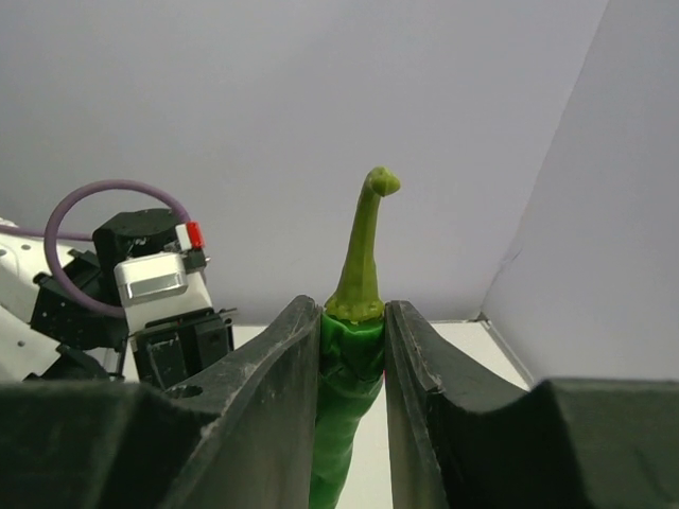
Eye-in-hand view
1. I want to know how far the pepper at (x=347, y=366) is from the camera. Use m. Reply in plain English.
The pepper at (x=347, y=366) lies at roughly 0.129 metres from the camera.
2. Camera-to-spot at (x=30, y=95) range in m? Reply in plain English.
By my estimate, the spot at (x=30, y=95) is 0.621 metres from the camera.
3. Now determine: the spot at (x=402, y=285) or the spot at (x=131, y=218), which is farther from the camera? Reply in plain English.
Of the spot at (x=402, y=285) and the spot at (x=131, y=218), the camera is farther from the spot at (x=402, y=285).
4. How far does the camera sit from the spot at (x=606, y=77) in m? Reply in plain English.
By my estimate, the spot at (x=606, y=77) is 0.741 metres from the camera.
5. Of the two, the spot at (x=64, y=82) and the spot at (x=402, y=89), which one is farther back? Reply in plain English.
Comparing the spot at (x=64, y=82) with the spot at (x=402, y=89), the object at greater depth is the spot at (x=402, y=89).
